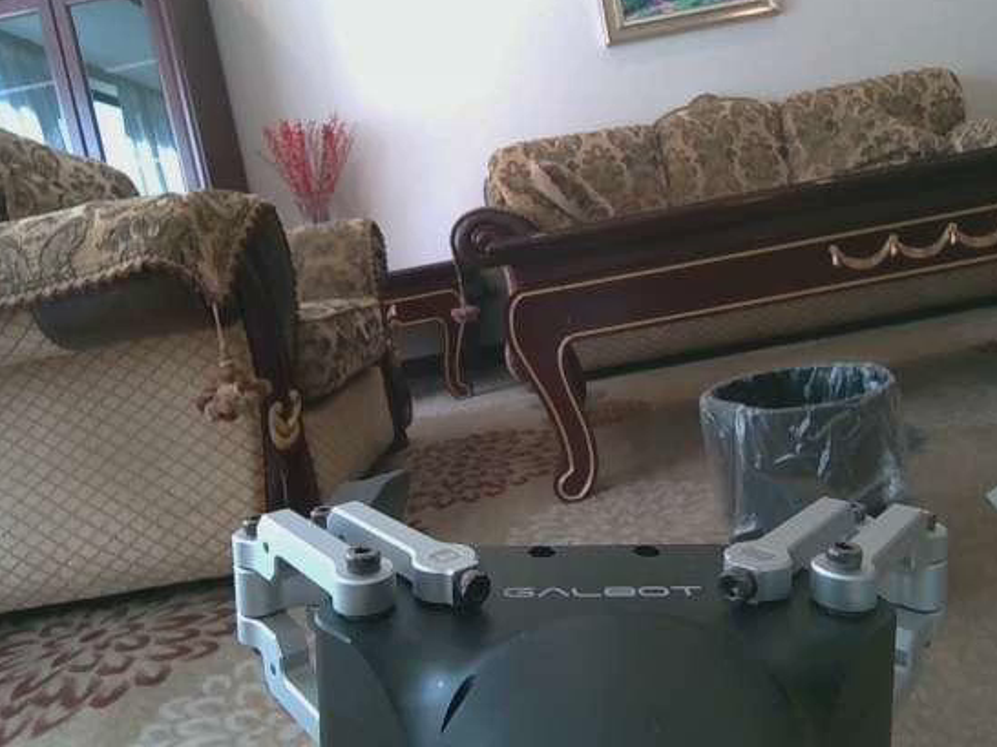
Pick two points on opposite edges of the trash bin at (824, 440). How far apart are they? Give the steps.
Actual size ~ 20.8 cm
Edge pixels: (714, 463), (900, 425)
Apparent size = sqrt((900 - 714)**2 + (463 - 425)**2) = 190 px
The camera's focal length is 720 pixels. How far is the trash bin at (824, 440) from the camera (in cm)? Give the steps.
Distance = focal length * actual size / apparent size = 720 * 20.8 / 190 = 78.8 cm
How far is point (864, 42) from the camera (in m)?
3.306
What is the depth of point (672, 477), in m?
1.402
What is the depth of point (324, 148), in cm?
332.7
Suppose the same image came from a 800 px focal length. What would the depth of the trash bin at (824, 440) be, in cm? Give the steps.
Distance = focal length * actual size / apparent size = 800 * 20.8 / 190 = 87.6 cm
